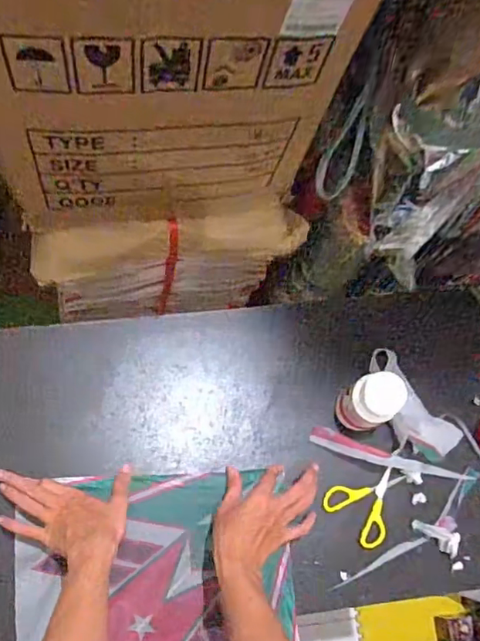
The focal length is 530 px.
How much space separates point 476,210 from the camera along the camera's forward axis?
0.820m

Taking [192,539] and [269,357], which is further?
[269,357]

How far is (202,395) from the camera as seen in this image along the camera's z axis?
0.671 m

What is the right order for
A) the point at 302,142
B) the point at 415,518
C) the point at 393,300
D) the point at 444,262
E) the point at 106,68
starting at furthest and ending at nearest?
the point at 444,262, the point at 393,300, the point at 302,142, the point at 415,518, the point at 106,68

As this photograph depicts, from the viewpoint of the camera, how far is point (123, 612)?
54.3cm

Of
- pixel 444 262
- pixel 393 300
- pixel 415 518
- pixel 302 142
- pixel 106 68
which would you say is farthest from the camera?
pixel 444 262

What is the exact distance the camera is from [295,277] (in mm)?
944

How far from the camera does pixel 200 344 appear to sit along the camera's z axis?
68.9cm

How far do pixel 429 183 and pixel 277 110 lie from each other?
0.215 metres

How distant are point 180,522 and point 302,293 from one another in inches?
17.58

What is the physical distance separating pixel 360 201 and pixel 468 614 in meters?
1.056

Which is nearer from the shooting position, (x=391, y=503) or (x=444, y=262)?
(x=391, y=503)

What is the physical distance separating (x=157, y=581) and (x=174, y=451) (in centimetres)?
16.1

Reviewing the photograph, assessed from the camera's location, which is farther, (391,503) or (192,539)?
(391,503)

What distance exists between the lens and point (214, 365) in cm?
68.7

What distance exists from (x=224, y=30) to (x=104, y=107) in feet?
0.458

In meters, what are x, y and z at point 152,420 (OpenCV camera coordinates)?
(-0.111, 0.128, 0.647)

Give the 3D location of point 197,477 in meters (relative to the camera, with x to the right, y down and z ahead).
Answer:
(-0.053, 0.196, 0.629)

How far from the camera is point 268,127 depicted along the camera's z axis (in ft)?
2.277

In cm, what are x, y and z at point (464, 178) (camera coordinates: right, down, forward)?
(25.9, -14.8, 75.1)

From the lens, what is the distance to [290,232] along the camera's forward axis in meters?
0.883

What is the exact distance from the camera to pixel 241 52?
58.8cm

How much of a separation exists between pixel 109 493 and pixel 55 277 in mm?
371
